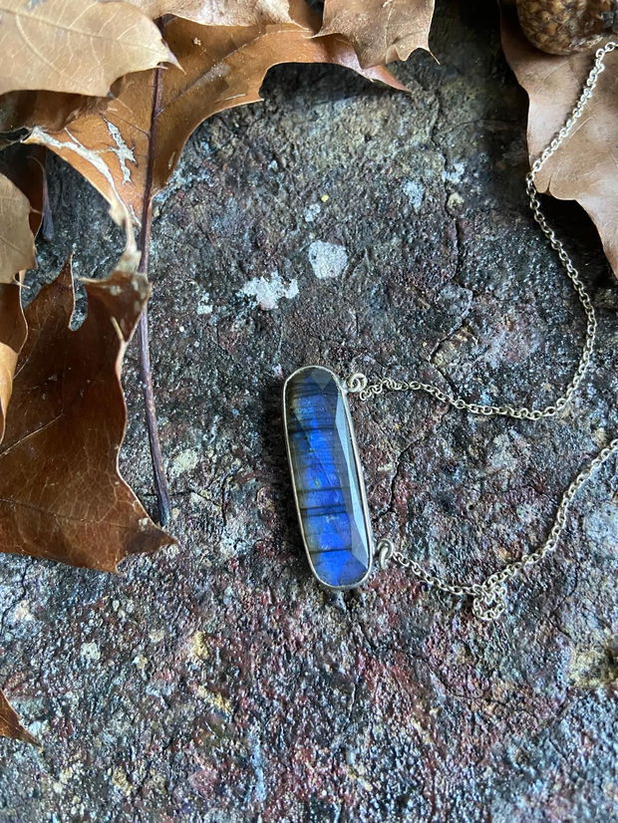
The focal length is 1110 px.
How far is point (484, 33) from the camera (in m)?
0.18
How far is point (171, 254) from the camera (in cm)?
17.6
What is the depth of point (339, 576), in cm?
15.9
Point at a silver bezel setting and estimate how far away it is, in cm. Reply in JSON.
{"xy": [357, 468], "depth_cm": 16.3}
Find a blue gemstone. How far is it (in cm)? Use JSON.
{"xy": [327, 477], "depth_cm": 16.2}
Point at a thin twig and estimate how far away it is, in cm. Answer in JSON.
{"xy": [142, 328], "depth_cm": 15.4}
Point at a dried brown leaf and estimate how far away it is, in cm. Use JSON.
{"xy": [184, 102], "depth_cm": 16.0}
